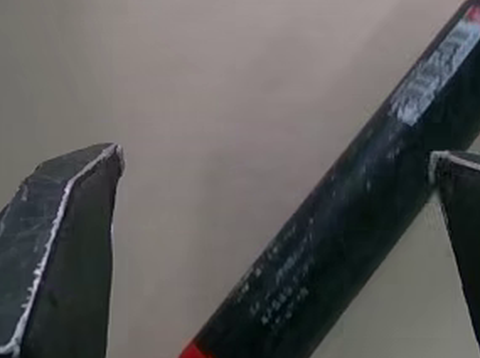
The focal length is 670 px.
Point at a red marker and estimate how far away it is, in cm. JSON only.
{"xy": [354, 214], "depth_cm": 11.9}
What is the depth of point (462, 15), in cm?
13.3
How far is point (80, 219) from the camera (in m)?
0.08
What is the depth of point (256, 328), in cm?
11.4
